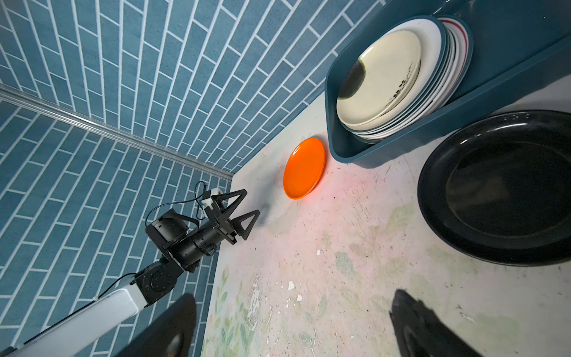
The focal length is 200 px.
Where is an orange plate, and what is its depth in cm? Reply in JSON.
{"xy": [306, 162], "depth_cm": 50.9}
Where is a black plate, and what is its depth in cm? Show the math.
Pixel: (494, 181)
Edge pixels: (494, 116), (494, 262)
Size in the image = 262 - 116 = 146 px
Physical size ≈ 15.0 cm
Distance = focal length * physical size / size in the image = 200 * 15.0 / 146 = 20.5 cm
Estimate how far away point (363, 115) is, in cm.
34.9
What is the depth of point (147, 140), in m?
0.820
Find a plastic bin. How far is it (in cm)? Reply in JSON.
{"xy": [522, 30], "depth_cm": 24.2}
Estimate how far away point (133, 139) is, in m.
0.795
